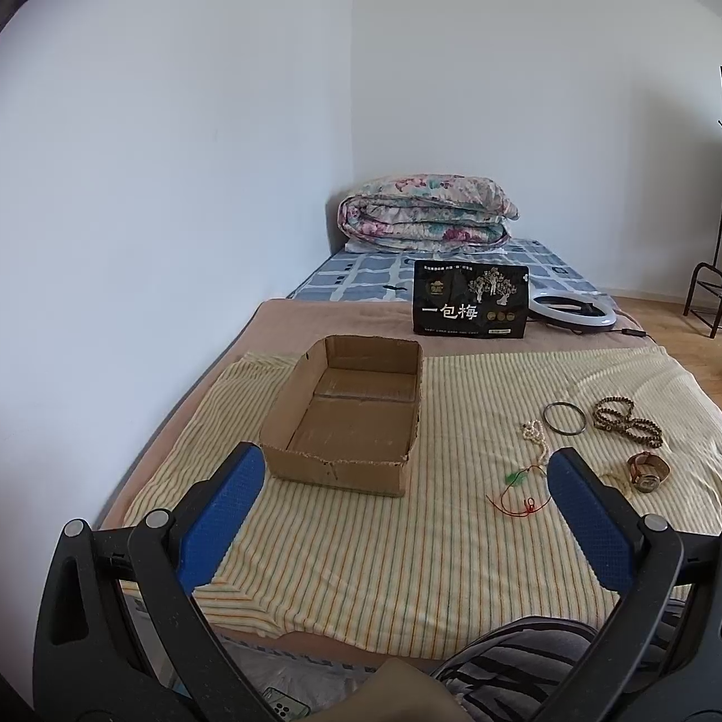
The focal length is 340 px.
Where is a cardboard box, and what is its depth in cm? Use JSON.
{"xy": [340, 425], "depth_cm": 45.4}
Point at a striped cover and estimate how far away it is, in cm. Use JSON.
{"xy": [415, 575], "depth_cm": 27.3}
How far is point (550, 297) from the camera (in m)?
0.866
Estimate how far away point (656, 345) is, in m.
0.647
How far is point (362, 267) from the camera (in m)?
1.197
